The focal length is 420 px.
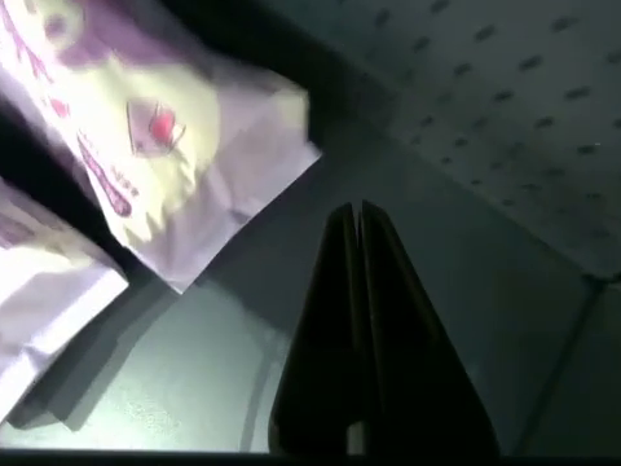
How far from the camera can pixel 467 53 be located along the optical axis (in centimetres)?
20.3

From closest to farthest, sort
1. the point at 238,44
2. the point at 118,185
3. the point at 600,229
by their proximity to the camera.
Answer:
the point at 118,185 < the point at 600,229 < the point at 238,44

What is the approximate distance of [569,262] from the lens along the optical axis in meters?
0.279

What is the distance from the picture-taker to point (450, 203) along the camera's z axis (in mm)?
282

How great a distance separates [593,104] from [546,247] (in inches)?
4.75

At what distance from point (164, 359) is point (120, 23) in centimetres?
17.1

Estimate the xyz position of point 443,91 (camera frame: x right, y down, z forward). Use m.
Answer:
(0.071, -0.076, 0.229)

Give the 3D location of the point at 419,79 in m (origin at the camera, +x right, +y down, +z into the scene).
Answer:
(0.060, -0.084, 0.232)

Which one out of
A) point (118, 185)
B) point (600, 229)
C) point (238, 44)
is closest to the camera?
point (118, 185)

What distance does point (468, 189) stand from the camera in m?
0.279

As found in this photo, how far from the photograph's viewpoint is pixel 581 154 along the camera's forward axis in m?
0.207

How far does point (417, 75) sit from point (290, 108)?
0.080 meters

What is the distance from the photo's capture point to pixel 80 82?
180 millimetres

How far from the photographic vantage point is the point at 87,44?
18.3cm

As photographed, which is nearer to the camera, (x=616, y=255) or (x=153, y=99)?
(x=153, y=99)

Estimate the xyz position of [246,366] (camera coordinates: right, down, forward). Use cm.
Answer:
(-3.6, 7.6, 24.3)

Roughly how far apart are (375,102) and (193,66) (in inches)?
4.84

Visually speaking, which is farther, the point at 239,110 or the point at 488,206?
the point at 488,206

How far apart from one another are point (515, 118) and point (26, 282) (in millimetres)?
230

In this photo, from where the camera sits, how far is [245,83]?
189mm

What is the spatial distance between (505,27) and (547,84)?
0.033 m

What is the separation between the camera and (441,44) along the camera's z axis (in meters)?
0.208

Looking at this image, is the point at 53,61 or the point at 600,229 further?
the point at 600,229
